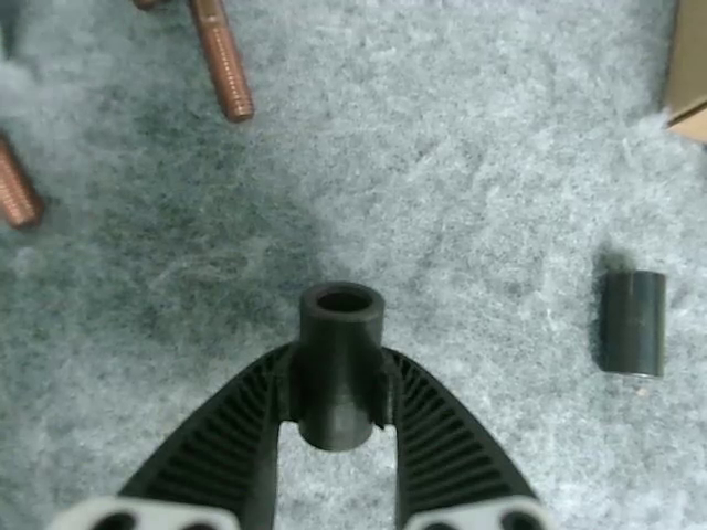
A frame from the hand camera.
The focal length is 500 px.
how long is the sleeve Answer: Approximately 4 centimetres.
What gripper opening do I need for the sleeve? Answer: Approximately 2 centimetres.
